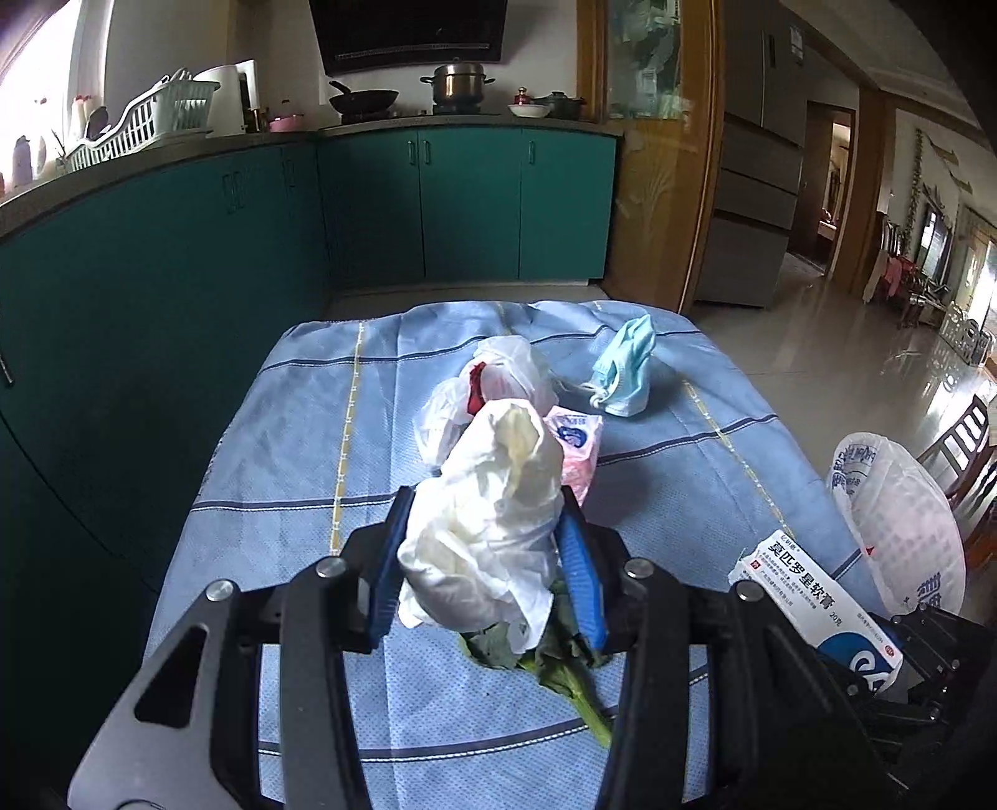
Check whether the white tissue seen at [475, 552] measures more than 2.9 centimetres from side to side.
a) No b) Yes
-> b)
